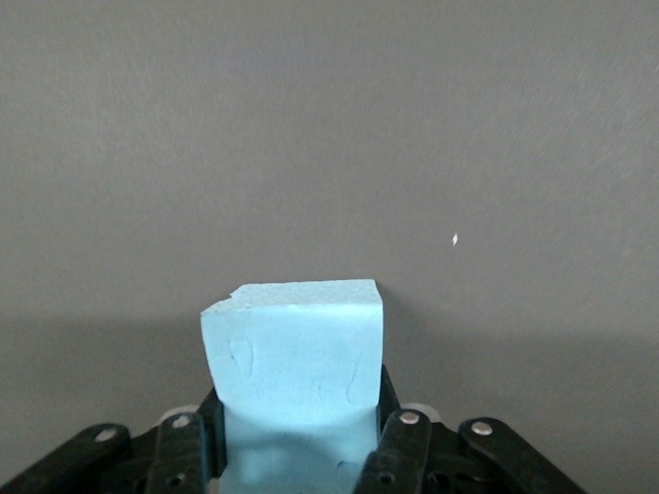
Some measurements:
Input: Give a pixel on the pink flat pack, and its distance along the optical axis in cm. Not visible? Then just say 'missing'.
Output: missing
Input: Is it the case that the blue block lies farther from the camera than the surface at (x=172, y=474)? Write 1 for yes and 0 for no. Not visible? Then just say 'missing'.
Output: 1
